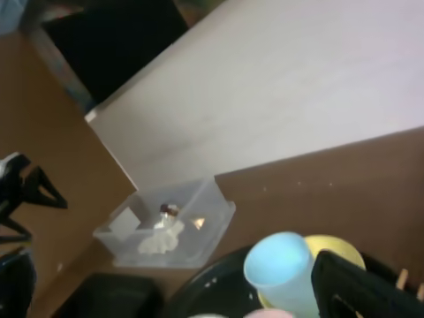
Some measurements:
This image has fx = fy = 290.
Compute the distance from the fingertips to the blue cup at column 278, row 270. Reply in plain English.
The Euclidean distance from the gripper fingertips to the blue cup at column 278, row 270 is 30.2cm.

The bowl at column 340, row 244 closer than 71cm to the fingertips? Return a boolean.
True

